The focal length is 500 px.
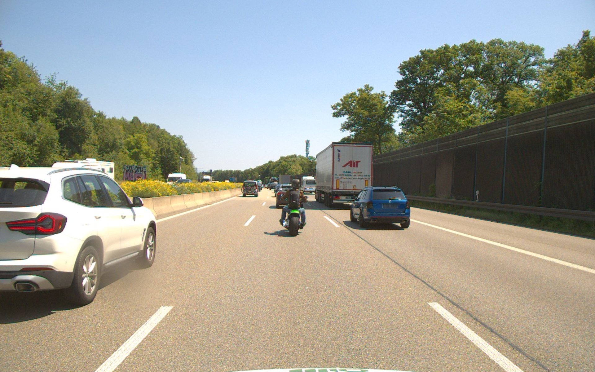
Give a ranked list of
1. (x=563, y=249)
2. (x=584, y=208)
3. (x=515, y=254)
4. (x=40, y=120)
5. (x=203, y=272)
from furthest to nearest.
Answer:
(x=40, y=120)
(x=584, y=208)
(x=563, y=249)
(x=515, y=254)
(x=203, y=272)

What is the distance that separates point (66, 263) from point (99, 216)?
1060mm

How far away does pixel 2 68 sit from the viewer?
69.1 m

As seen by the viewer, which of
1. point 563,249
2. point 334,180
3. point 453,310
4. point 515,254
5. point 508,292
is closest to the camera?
point 453,310

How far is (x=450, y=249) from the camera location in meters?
12.1

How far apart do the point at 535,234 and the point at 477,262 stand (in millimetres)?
7515

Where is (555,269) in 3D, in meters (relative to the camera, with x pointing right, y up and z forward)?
(4.75, -1.55, 9.40)

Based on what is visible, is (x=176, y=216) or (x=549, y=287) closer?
(x=549, y=287)

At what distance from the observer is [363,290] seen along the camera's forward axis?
7.30 meters

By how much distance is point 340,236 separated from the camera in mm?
15013

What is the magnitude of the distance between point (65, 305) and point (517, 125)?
81.1 ft

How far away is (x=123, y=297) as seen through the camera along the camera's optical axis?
6.75 metres

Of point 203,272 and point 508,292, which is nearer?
point 508,292

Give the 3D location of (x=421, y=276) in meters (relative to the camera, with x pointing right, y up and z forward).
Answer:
(2.07, -1.53, 8.67)

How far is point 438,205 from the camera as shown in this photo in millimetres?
33809

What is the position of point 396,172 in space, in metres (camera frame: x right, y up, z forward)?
(9.71, 1.06, 51.45)

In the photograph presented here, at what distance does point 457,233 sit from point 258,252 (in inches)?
313

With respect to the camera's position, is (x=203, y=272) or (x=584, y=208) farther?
(x=584, y=208)

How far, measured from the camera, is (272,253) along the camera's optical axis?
1123cm

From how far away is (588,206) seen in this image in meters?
19.4

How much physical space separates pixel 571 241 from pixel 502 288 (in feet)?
27.7

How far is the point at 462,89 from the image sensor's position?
244 feet

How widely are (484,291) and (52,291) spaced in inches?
225
